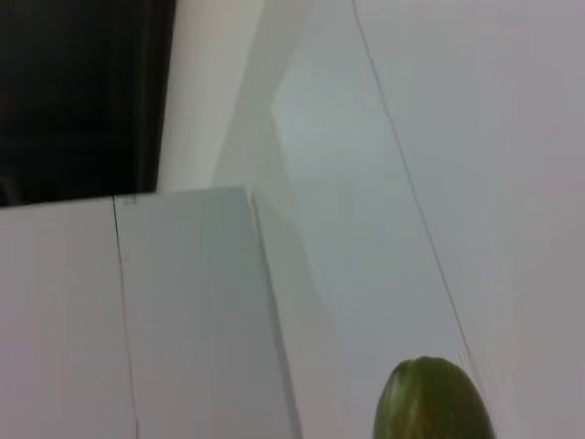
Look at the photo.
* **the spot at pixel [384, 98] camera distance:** 80 centimeters.
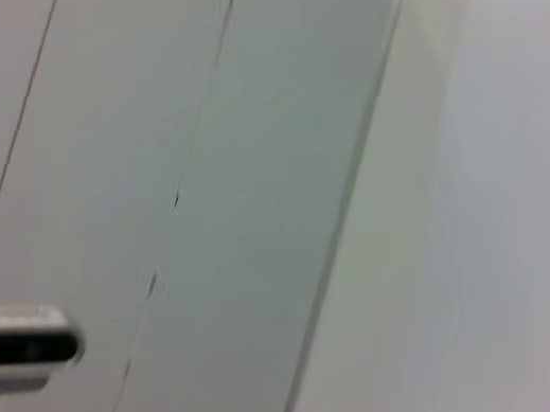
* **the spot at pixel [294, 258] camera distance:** 148 centimeters.
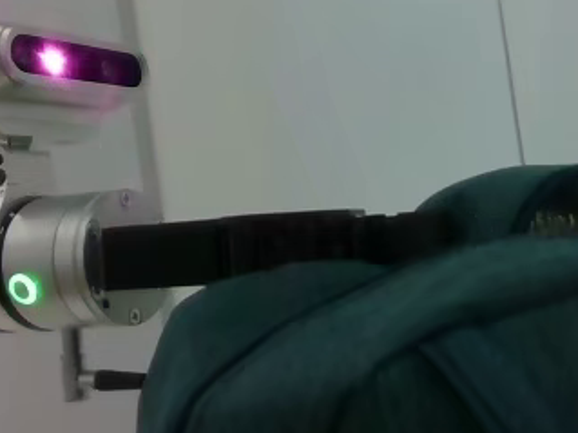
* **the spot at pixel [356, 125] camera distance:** 104 centimeters.
